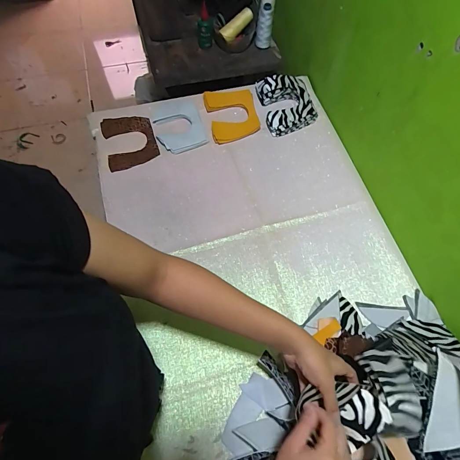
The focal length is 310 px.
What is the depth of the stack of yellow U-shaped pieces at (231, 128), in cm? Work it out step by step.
Edge pixels: (216, 91), (229, 143)
Actual size ≈ 13.9 cm
Size in pixels = sqrt((229 - 216)^2 + (143 - 91)^2) = 54 px
Depth = focal length * actual size / size in pixels = 310 * 13.9 / 54 = 79.8 cm
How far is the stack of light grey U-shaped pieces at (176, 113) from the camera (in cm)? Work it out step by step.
Edge pixels: (170, 102), (187, 151)
Actual size ≈ 13.2 cm
Size in pixels = sqrt((187 - 170)^2 + (151 - 102)^2) = 52 px
Depth = focal length * actual size / size in pixels = 310 * 13.2 / 52 = 78.7 cm
